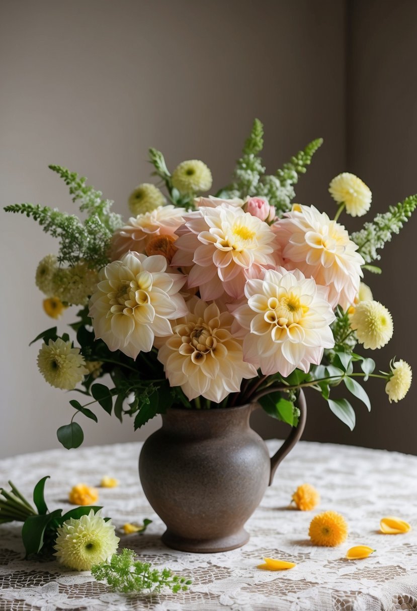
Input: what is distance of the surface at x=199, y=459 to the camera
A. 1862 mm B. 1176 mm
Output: B.
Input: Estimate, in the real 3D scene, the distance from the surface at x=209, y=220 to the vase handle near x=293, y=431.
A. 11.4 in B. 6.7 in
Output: A.
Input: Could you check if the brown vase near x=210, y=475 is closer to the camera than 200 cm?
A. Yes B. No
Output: A.
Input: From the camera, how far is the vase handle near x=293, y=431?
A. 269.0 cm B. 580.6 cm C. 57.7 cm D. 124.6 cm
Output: D.
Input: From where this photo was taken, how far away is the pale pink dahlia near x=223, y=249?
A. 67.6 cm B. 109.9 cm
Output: B.
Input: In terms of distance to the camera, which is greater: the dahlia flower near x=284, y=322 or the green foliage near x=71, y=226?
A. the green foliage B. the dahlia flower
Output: A.
